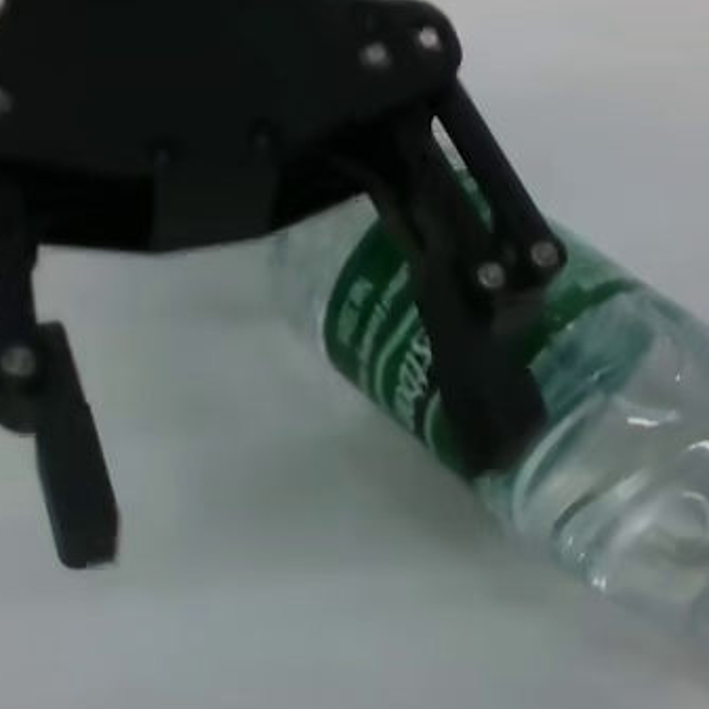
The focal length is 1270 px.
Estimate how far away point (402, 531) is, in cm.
30.1
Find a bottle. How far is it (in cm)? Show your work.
Position in the image: (609, 449)
Edges: (550, 554), (708, 328)
Span in pixels = √((708 - 550)² + (554 - 328)²) = 276 px
Real span ≈ 5.7 cm
Depth = focal length · real span / span in pixels = 1270 · 5.7 / 276 = 26.2 cm
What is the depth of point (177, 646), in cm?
28.5
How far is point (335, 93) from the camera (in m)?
0.188
